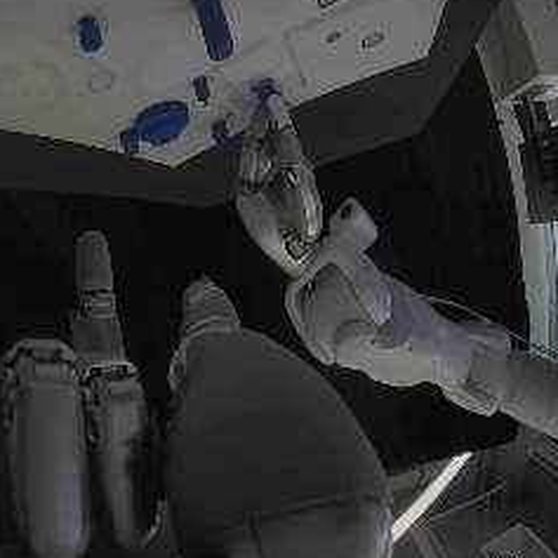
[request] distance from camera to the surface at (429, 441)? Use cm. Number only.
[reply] 127.1
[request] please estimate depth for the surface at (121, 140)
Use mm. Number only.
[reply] 307
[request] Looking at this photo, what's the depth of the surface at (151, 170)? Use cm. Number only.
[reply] 46.5
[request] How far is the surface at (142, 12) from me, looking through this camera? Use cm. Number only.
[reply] 15.9
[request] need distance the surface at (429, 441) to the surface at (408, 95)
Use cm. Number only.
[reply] 117.1
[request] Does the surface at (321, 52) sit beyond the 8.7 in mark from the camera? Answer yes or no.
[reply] Yes
